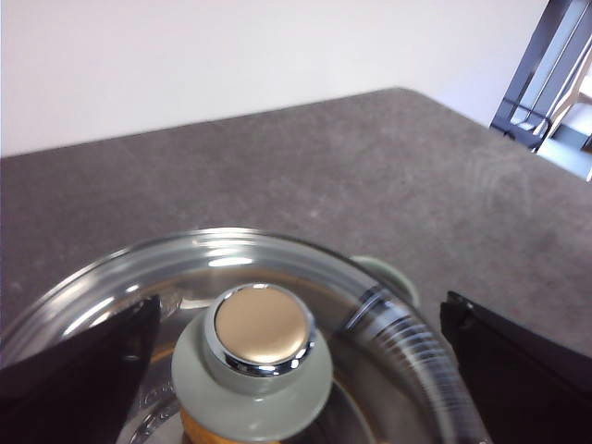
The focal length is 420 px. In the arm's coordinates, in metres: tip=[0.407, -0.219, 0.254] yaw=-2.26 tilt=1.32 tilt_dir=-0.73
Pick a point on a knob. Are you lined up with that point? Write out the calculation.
Knob: pixel (252, 363)
Where the gripper would land if lowered vertically: (277, 421)
Gap right in the image ≈ -0.013 m
Gap up in the image ≈ 0.010 m
Image right, in the arm's axes = (cos(yaw), sin(yaw)) = (cos(-2.26), sin(-2.26)) = (-0.636, -0.772)
Image up, in the arm's axes = (-sin(yaw), cos(yaw)) = (0.772, -0.636)
Move = gap right × image right + gap up × image up = -0.013 × (-0.636, -0.772) + 0.010 × (0.772, -0.636) = (0.016, 0.004) m
Goal = tip + move = (0.407, -0.219) + (0.016, 0.004) = (0.423, -0.215) m
Length of the move = √(0.016² + 0.004²) = 0.016 m
Lined up (within 0.02 m)? 0.016 < 0.02, so yes
